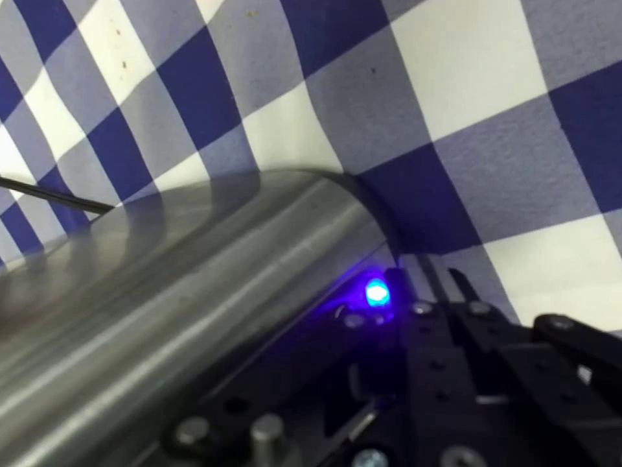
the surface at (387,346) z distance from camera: 0.120 m
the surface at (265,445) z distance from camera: 0.085 m
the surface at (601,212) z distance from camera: 0.158 m
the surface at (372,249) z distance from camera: 0.179 m
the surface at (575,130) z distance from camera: 0.153 m
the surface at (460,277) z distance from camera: 0.148 m
